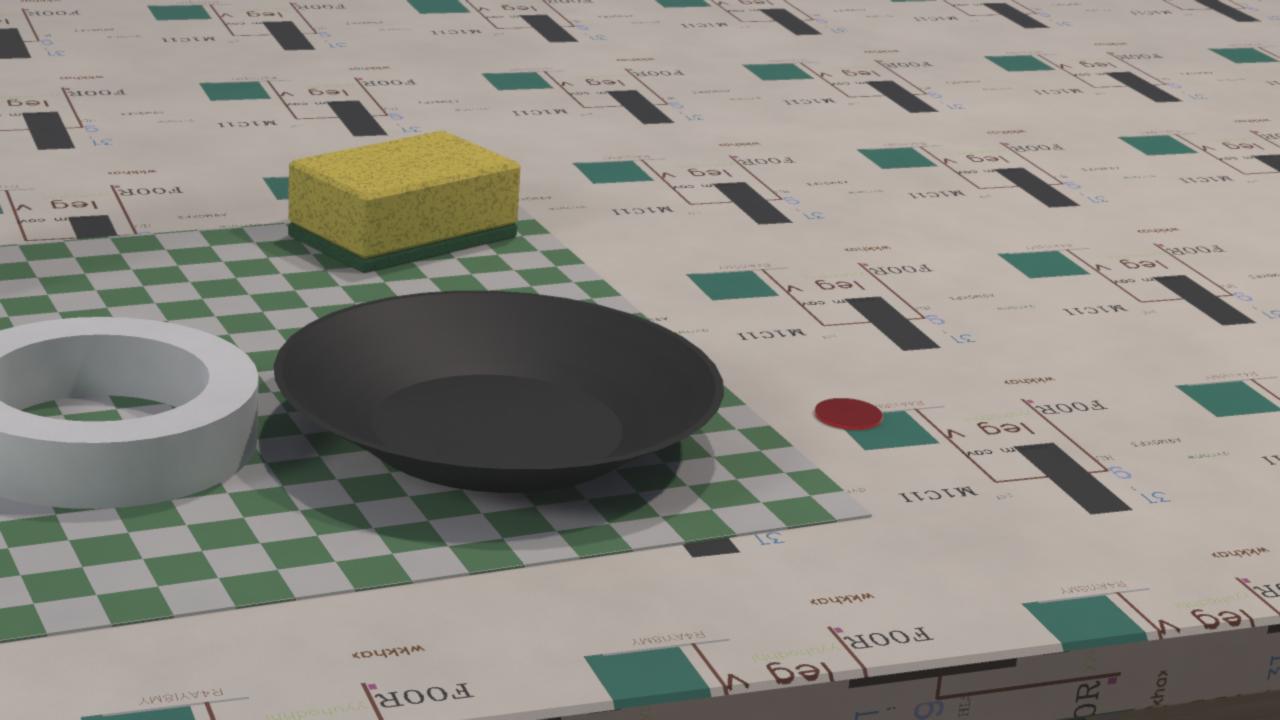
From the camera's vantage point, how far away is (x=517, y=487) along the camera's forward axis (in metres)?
0.846

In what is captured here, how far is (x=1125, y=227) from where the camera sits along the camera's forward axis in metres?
1.164

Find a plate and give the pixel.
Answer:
(498, 386)

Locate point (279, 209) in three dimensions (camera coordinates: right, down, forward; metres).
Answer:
(-0.161, -0.067, 1.104)

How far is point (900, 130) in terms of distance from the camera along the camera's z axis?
1.282 m

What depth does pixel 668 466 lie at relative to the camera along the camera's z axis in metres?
0.882

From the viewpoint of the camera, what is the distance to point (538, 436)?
0.888 meters

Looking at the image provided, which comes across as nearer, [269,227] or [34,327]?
[34,327]

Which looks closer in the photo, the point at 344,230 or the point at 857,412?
the point at 857,412

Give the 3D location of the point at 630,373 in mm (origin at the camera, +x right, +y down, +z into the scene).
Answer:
(-4, 5, 927)

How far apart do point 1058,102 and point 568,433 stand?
550mm

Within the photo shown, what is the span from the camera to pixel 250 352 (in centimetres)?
95.0

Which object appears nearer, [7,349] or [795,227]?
[7,349]

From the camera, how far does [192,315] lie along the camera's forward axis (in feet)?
3.216

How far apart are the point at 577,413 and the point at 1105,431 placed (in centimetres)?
20.2

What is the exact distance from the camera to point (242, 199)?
111.3 centimetres

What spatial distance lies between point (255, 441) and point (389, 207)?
0.190 metres

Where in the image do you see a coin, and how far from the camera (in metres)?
(848, 413), 0.934 metres

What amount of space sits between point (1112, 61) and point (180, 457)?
774 mm
